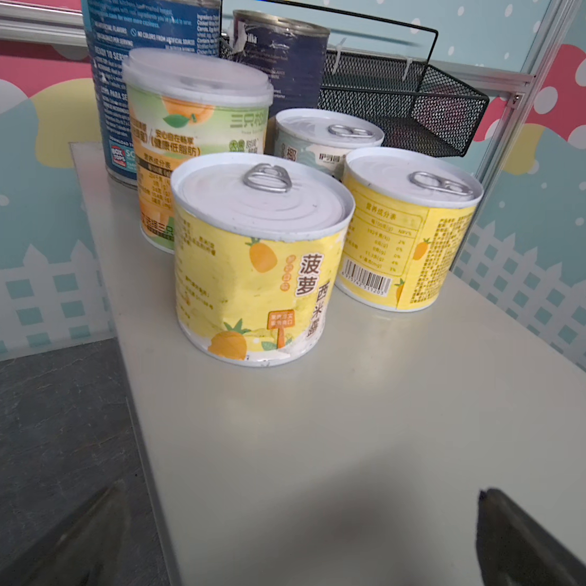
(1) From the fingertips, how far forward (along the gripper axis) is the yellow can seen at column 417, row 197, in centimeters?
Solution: ~10.6 cm
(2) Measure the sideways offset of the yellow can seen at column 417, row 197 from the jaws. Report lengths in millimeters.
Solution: right 57 mm
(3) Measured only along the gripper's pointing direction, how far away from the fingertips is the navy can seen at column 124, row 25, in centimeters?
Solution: ~19.0 cm
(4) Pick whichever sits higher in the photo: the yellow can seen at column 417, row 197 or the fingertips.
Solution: the yellow can seen at column 417, row 197
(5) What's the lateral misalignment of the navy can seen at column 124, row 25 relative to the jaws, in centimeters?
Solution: left 9.8 cm
